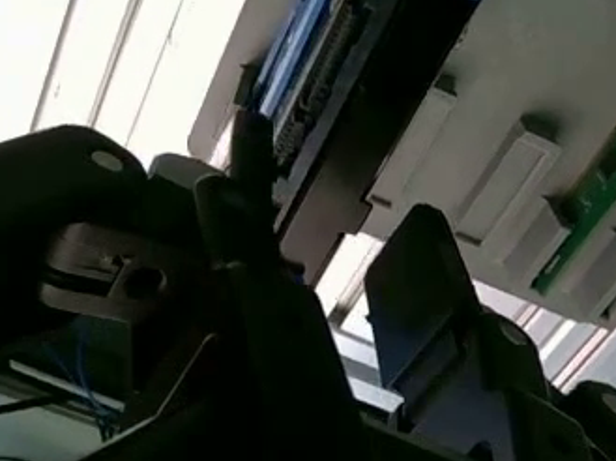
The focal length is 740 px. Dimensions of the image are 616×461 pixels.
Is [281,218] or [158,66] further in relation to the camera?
[158,66]

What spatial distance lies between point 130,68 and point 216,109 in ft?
0.128

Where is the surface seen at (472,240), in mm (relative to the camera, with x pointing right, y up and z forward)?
(70, -5, 320)

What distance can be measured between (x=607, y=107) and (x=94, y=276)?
24.7 centimetres

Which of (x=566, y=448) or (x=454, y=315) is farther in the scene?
(x=454, y=315)

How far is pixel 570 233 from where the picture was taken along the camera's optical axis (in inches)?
11.97

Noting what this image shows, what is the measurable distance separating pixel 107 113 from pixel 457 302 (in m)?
0.220

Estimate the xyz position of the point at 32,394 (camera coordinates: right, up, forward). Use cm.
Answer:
(-48.3, -28.8, 126.9)

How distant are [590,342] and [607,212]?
102 mm

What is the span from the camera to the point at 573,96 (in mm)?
294

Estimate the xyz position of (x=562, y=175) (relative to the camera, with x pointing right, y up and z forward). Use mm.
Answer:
(105, 23, 311)

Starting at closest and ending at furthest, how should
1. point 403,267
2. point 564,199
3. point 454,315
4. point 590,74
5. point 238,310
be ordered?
point 238,310
point 454,315
point 403,267
point 590,74
point 564,199

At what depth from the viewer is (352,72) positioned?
14.1 cm

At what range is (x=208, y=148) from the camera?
0.310 meters

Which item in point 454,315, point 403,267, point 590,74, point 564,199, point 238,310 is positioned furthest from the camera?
point 564,199

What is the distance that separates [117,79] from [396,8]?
0.195 meters

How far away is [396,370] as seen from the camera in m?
0.136

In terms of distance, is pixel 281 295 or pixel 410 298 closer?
pixel 281 295

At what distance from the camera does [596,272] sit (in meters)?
0.324

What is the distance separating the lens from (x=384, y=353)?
0.143 metres

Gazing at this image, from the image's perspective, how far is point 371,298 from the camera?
15.8 cm

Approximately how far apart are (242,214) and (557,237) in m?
0.217

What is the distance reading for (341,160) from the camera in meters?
0.150
